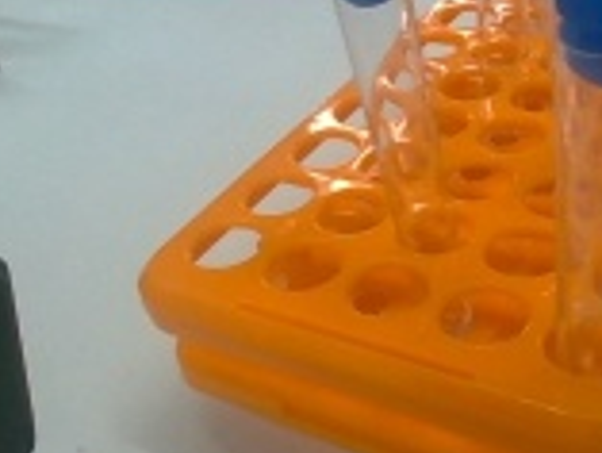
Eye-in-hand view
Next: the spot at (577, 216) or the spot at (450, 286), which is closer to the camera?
spot at (577, 216)

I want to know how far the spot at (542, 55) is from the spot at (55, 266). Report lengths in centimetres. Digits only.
17.8

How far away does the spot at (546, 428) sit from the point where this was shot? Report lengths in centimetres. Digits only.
14.8

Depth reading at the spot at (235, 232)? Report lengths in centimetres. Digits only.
21.2

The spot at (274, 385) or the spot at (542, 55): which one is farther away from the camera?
spot at (542, 55)

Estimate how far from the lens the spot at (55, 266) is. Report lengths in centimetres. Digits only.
29.6

